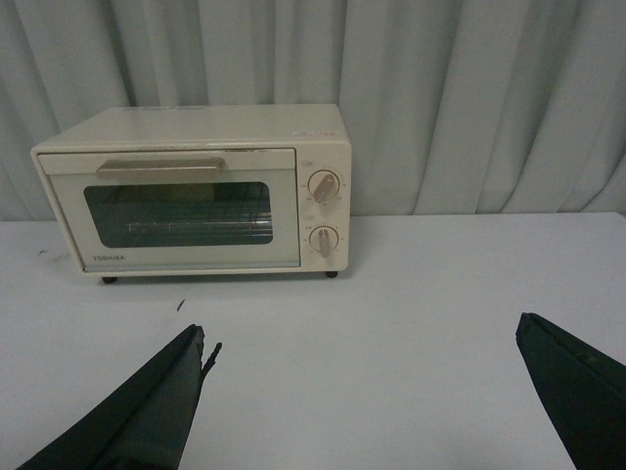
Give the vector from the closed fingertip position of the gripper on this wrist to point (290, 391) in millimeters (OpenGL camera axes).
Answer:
(-31, -129, -288)

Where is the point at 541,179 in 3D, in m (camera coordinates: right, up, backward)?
(0.367, 0.097, -0.624)

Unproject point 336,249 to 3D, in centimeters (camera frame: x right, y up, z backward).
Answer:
(2.9, -1.2, -48.9)

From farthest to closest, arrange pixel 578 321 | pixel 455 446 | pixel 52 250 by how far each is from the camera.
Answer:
pixel 52 250
pixel 578 321
pixel 455 446

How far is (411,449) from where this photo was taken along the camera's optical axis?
33.6 centimetres

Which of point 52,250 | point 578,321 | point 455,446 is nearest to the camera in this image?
point 455,446

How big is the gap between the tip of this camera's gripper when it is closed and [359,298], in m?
0.422

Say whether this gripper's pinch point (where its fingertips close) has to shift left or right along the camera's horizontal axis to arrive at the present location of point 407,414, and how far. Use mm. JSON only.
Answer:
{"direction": "right", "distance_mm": 81}

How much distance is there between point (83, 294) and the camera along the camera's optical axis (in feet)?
1.714

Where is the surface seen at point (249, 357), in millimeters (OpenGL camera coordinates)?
(-70, -130, -427)

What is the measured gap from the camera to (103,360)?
0.423 meters

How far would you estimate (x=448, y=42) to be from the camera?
522mm

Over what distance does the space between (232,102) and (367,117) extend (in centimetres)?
19.2

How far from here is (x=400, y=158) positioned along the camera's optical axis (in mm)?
598

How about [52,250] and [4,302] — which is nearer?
[4,302]

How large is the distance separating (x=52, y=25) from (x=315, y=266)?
1.452ft

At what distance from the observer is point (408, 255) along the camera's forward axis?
0.618m

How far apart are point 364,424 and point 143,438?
324mm

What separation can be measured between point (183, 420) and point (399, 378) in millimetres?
350

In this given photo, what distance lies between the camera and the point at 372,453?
1.093 feet

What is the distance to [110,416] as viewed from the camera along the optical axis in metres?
0.069

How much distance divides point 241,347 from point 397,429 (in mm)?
189

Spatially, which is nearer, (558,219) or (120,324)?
(120,324)

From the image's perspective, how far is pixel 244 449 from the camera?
0.337 metres

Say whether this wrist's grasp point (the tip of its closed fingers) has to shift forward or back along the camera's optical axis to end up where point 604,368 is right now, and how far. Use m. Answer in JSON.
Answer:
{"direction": "back", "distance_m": 0.024}

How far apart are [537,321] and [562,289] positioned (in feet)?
1.745
